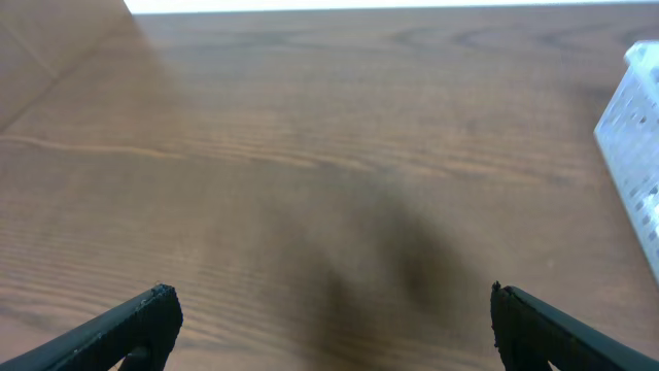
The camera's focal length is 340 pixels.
Looking down the gripper's axis, how far ahead of the tips is the white basket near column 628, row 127? Give it in inches. No need to be exact. 8 inches.
Align with the white basket: left or right? Right.
